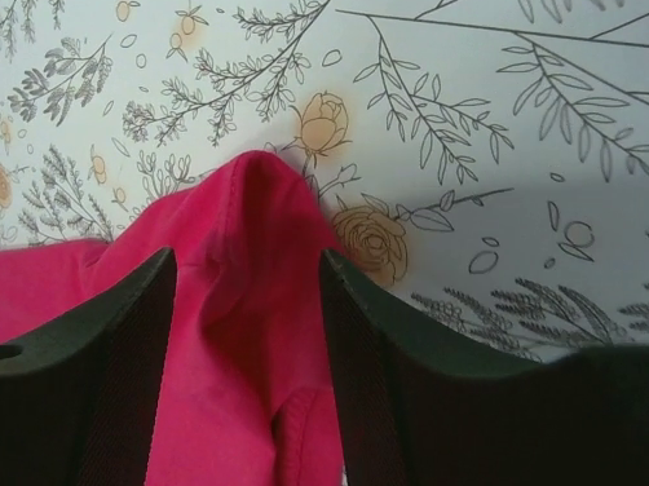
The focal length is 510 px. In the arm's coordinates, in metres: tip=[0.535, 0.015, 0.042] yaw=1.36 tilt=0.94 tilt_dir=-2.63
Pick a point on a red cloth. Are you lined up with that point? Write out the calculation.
Red cloth: pixel (246, 420)
Going straight down, the gripper lands at: (286, 243)
Gap right in the image ~ -0.010 m
Gap up in the image ~ -0.067 m
Image right, in the arm's axes = (cos(yaw), sin(yaw)) = (cos(1.36), sin(1.36)) = (0.209, 0.978)
Image up, in the arm's axes = (-sin(yaw), cos(yaw)) = (-0.978, 0.209)
Move = gap right * image right + gap up * image up = -0.010 * (0.209, 0.978) + (-0.067) * (-0.978, 0.209) = (0.063, -0.024) m
Goal = tip + move = (0.535, 0.015) + (0.063, -0.024) = (0.598, -0.009) m
Length of the move = sqrt(0.063**2 + (-0.024)**2) = 0.067 m
Lined up (within 0.02 m)? 0.067 >= 0.02, so no
